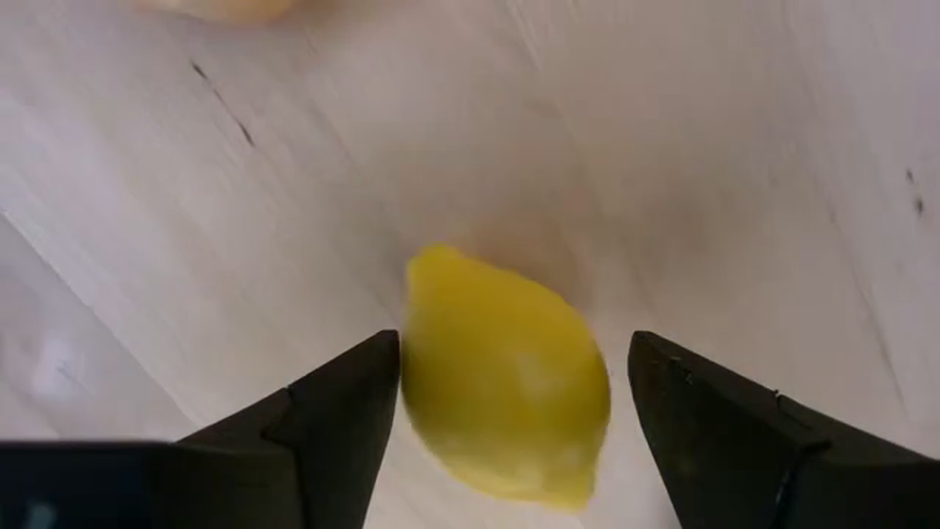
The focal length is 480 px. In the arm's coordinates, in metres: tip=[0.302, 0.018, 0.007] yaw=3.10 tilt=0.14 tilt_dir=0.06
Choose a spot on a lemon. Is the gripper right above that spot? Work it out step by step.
Lemon: pixel (504, 372)
Where the gripper would land: (518, 351)
Error right in the picture: about -0.001 m
Error up in the picture: about 0.007 m (measured in the arm's xy plane; from this camera angle, the point appears below the landing spot)
Picture right, in the arm's axes = (cos(yaw), sin(yaw)) = (cos(3.10), sin(3.10)) = (-0.999, 0.042)
Picture up, in the arm's axes = (-sin(yaw), cos(yaw)) = (-0.042, -0.999)
Move = error right * picture right + error up * picture up = -0.001 * (-0.999, 0.042) + 0.007 * (-0.042, -0.999) = (0.001, -0.007) m
New position = tip + move = (0.302, 0.018) + (0.001, -0.007) = (0.303, 0.011) m
Distance to move = sqrt(0.001^2 + (-0.007)^2) = 0.007 m
Lined up (within 0.02 m)? 0.007 < 0.02, so yes
